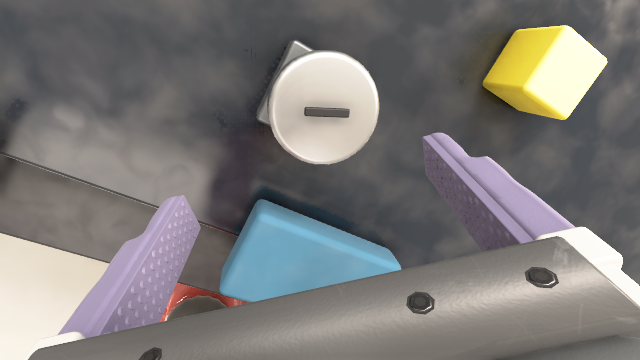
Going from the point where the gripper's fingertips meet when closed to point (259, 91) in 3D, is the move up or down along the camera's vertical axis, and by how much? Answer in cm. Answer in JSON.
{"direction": "up", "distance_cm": 6.8}

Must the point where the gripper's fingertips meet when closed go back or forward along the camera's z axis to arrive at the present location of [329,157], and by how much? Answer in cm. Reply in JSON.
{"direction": "forward", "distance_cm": 4.5}

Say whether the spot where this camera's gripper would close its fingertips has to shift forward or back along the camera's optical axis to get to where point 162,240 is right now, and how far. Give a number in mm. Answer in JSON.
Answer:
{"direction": "back", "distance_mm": 27}

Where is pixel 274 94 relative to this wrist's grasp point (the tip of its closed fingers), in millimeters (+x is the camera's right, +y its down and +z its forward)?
(-18, -49, 26)

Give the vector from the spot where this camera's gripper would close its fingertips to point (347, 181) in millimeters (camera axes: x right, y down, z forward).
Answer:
(31, -1, 132)

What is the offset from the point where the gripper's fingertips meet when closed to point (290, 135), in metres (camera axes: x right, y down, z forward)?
(-0.010, -0.028, 0.036)

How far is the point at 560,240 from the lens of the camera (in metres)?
0.061

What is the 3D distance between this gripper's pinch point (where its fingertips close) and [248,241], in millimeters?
117

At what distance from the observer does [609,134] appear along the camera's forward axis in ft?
1.049

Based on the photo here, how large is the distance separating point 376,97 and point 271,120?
62 millimetres

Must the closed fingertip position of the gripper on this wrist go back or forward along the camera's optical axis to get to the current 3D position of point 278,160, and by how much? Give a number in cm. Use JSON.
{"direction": "forward", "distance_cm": 11.4}

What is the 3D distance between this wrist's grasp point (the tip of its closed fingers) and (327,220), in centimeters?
14.7

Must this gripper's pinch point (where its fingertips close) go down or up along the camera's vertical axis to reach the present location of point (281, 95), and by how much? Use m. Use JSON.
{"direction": "up", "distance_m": 0.048}

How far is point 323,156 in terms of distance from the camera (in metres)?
0.197

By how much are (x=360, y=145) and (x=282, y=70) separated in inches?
2.47

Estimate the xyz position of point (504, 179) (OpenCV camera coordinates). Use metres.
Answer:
(0.058, 0.000, 0.103)

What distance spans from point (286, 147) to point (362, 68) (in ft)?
0.203

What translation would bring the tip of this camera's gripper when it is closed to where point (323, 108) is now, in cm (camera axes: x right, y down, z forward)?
(0.9, -4.2, 3.1)

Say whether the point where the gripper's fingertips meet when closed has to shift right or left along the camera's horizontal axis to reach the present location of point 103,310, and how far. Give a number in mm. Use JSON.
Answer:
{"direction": "left", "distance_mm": 56}

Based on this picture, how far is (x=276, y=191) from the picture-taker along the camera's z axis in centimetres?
27.6
